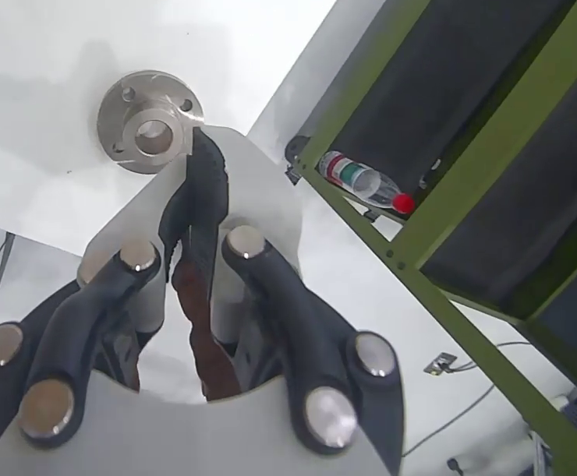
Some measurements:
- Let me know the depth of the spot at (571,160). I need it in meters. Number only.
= 0.651
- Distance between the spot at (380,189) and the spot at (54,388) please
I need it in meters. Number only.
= 0.763
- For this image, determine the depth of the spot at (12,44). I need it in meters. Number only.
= 0.135
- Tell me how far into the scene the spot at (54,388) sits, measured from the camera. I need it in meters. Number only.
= 0.059
